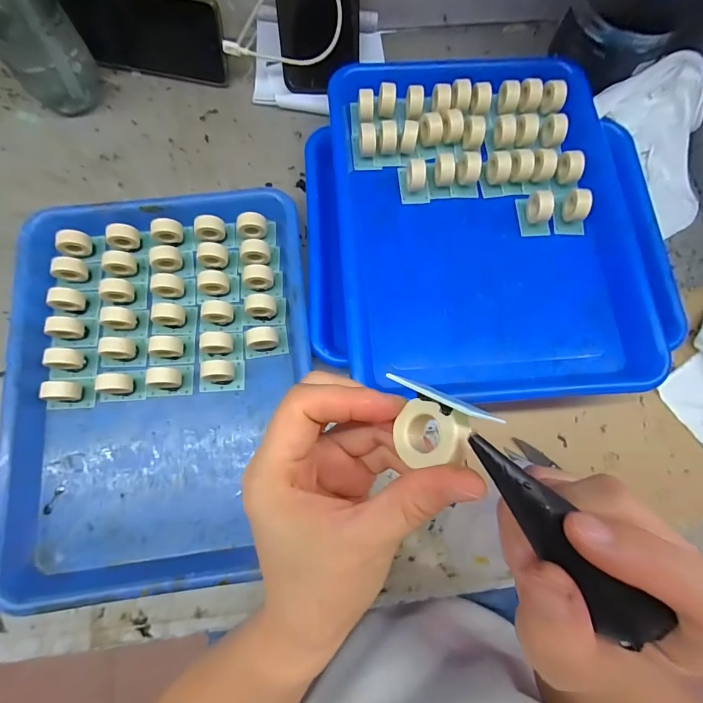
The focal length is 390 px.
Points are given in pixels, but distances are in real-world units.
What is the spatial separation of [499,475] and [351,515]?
0.181ft

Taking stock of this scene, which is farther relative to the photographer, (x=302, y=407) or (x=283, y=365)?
(x=283, y=365)

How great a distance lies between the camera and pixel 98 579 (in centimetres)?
29.7

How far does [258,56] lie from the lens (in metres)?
0.431

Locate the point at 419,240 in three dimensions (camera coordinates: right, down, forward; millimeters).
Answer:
(62, -102, 362)

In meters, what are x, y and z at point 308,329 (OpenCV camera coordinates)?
(-0.037, -0.019, 0.338)

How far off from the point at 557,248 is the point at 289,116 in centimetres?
31.0

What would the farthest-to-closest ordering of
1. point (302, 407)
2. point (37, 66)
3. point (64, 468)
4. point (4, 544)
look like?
1. point (37, 66)
2. point (64, 468)
3. point (4, 544)
4. point (302, 407)

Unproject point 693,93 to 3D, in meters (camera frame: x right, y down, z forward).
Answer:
(0.347, -0.262, 0.400)

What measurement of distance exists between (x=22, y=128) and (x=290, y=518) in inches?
19.95

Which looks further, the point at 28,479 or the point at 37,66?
the point at 37,66

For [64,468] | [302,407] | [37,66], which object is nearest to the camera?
[302,407]

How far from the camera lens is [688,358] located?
1.203 ft

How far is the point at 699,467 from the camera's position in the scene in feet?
1.125

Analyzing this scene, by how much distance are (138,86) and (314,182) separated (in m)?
0.243

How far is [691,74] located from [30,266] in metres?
0.661

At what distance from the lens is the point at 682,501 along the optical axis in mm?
339

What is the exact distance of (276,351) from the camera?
0.357 metres

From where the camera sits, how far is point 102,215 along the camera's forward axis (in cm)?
36.3

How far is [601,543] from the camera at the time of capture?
11.6 cm

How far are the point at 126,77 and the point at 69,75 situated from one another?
0.055 meters

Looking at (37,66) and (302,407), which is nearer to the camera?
(302,407)

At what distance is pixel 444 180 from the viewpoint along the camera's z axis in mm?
358
